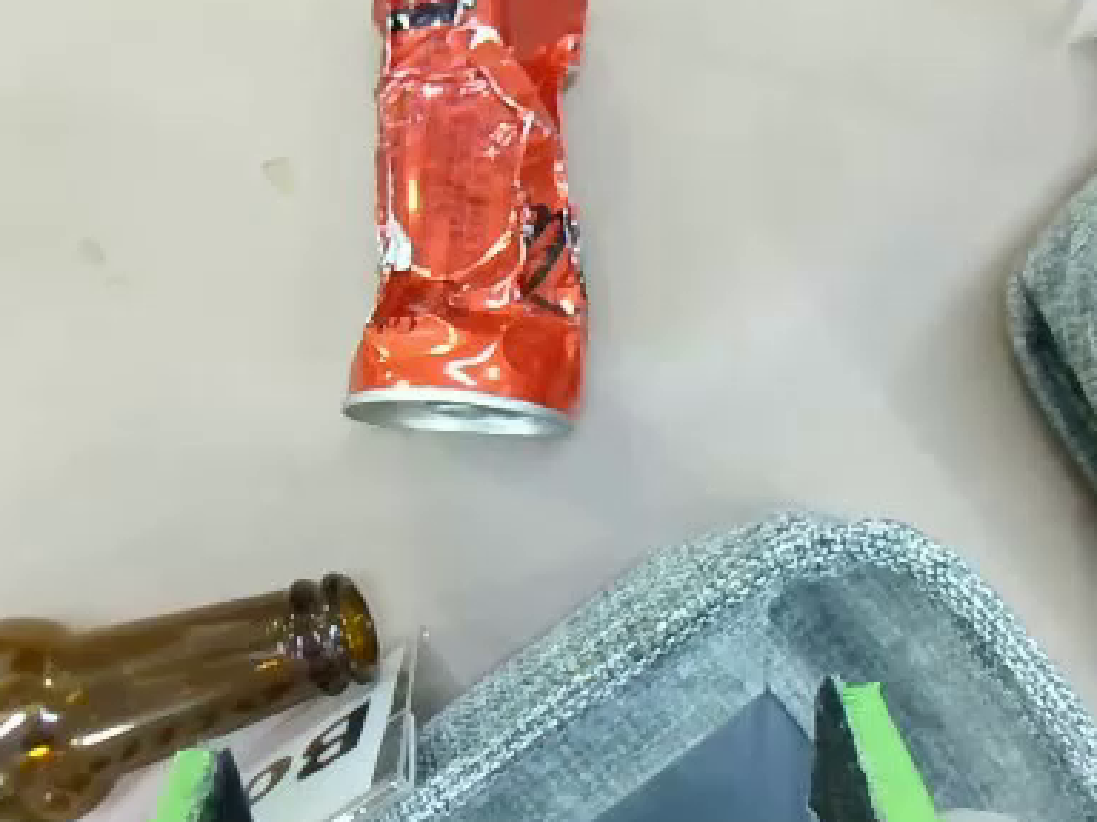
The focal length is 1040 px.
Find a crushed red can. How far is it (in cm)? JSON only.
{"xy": [472, 169], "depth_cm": 21.9}
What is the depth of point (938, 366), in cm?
23.9
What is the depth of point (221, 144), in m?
0.274
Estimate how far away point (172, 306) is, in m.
0.272
